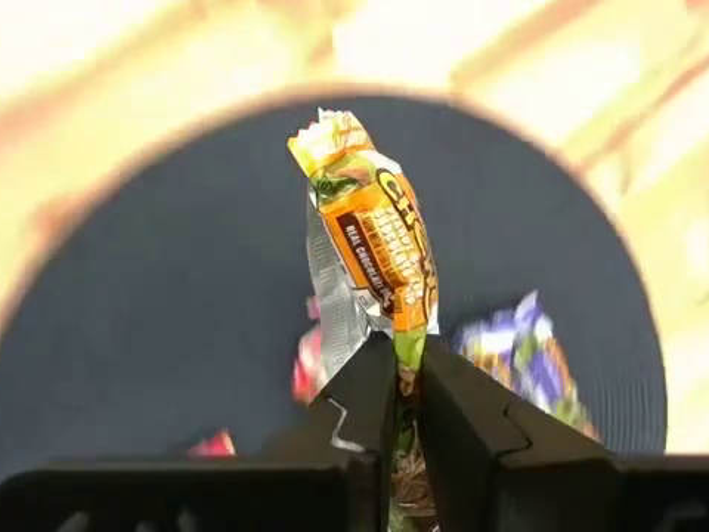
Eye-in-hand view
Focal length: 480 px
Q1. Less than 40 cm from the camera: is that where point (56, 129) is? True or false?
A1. True.

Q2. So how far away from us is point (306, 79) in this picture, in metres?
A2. 0.235

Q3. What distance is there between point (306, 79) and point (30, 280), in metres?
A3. 0.153

